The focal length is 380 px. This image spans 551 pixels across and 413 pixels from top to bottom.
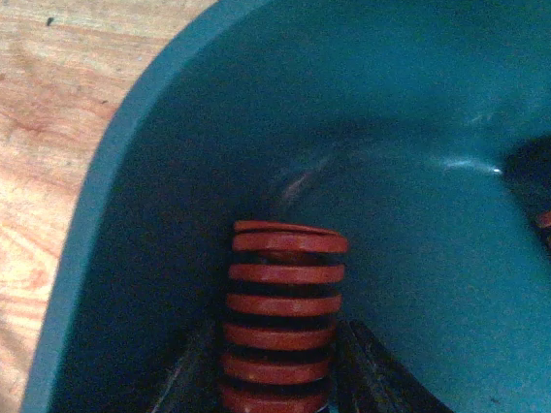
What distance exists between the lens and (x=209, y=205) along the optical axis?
89 millimetres

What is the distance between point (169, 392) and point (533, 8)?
8.8 cm

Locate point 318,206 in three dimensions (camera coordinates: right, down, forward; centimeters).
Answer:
(1.3, 0.0, 11.3)

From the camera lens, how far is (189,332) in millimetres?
83

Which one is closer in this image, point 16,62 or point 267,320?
point 267,320

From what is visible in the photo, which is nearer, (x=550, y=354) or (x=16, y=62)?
(x=550, y=354)

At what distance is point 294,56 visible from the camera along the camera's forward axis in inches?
2.82

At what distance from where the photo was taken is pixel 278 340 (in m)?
0.08

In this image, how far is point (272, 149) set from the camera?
3.89 inches

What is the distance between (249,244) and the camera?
0.300 feet

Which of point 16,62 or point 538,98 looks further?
point 16,62

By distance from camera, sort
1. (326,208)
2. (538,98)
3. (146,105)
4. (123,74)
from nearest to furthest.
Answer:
1. (146,105)
2. (538,98)
3. (326,208)
4. (123,74)

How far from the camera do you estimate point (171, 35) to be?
0.14 metres

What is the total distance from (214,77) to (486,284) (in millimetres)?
87

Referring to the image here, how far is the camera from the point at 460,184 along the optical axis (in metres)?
0.10

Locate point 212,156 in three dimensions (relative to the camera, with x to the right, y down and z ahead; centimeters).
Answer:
(-1.4, -1.1, 8.2)

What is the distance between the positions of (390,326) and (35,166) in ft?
0.46

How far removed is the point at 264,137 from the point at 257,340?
0.155ft

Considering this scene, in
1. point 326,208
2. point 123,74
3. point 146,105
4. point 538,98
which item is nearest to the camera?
point 146,105

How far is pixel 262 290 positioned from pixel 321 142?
4.4 cm

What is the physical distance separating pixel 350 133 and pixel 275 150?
2.2 centimetres

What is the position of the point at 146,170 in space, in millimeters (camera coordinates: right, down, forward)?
(-22, -6, 66)

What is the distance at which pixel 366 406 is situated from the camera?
0.216ft
